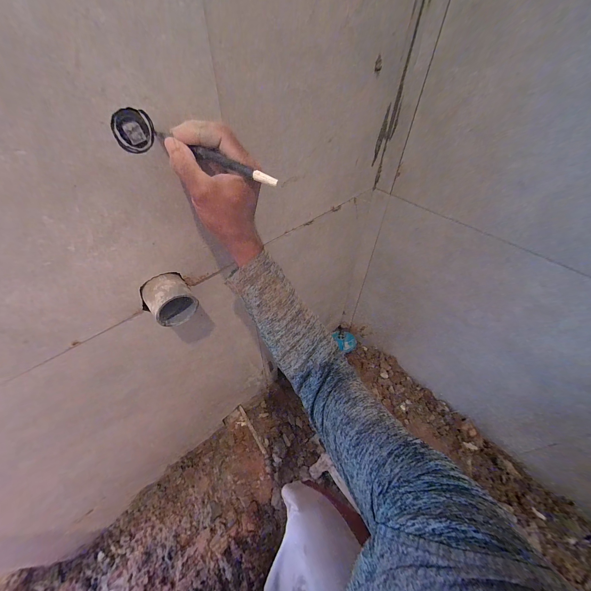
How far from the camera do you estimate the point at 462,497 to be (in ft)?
0.664

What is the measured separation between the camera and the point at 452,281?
0.630m

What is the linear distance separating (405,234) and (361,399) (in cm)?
47.8

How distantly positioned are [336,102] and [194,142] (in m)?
0.268

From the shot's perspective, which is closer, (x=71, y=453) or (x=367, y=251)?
(x=71, y=453)

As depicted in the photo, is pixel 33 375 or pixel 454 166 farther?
pixel 454 166

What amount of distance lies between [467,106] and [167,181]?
48.7 centimetres

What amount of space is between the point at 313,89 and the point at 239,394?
28.37 inches

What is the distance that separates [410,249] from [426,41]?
15.36 inches

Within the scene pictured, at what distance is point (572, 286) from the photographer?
45.0cm

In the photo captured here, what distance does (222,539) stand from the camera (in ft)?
1.902

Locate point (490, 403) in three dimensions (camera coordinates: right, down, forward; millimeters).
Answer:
(553, 306, 711)

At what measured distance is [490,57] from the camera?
1.202 ft

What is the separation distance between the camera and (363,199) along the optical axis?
1.997 ft

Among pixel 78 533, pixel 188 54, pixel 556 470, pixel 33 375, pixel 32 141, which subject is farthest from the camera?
pixel 556 470

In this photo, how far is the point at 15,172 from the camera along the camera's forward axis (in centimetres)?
19.8

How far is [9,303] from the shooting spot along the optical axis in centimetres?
24.4

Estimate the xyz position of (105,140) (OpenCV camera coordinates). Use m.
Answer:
(-0.170, -0.138, 0.223)

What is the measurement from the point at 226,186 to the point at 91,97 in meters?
0.119

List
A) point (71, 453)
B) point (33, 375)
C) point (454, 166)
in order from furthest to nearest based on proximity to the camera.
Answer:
point (454, 166)
point (71, 453)
point (33, 375)

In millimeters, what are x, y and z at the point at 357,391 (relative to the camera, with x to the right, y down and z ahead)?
(79, 122, 315)

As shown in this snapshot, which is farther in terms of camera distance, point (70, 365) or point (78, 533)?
point (78, 533)

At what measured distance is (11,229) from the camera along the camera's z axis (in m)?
0.216
